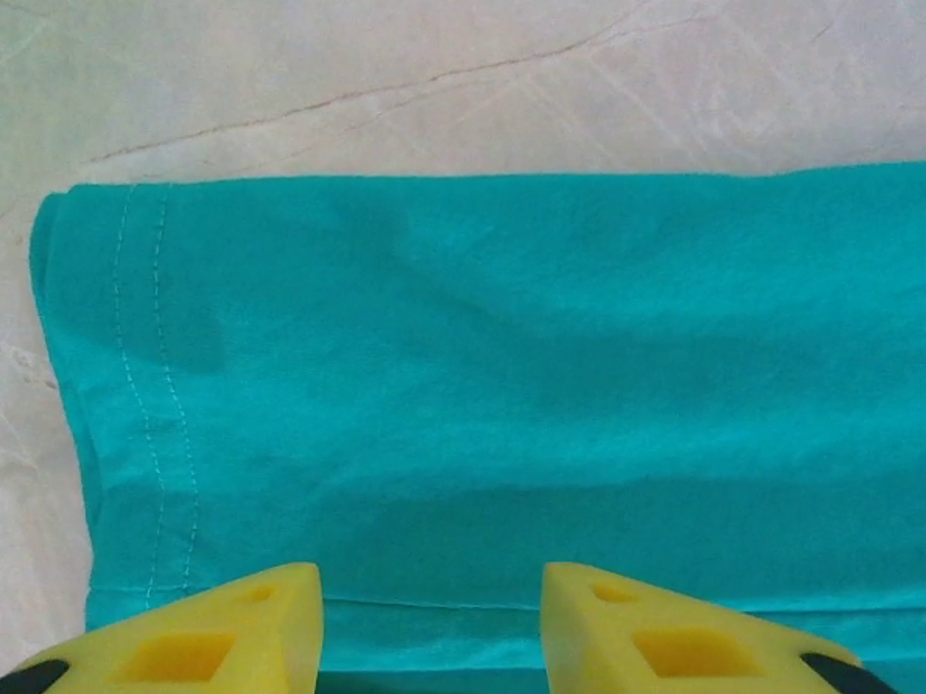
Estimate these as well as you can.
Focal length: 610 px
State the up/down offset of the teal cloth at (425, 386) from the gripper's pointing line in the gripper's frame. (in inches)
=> 0.8 in up.
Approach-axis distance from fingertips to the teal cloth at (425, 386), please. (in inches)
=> 1.1 in.
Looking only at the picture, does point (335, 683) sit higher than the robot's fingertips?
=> No.
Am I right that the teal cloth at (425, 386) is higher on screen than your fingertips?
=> Yes.
